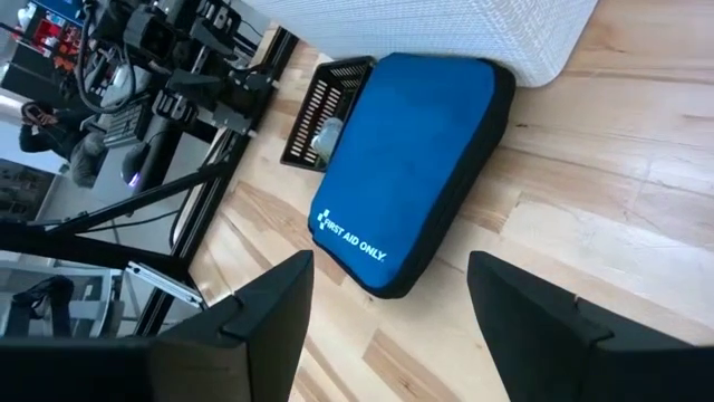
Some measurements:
The distance between the lens and the spot at pixel (459, 268) is 34.1 centimetres.
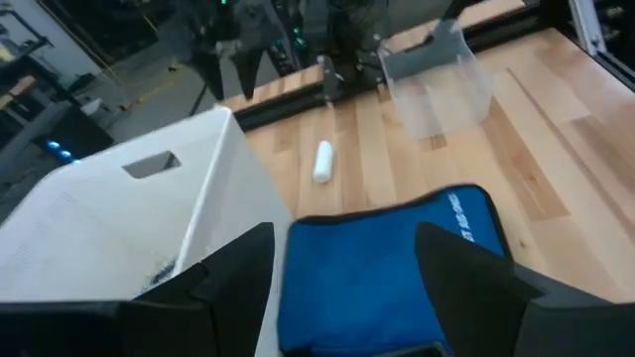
The distance between the lens and the spot at pixel (271, 325) is 31.3 centimetres.
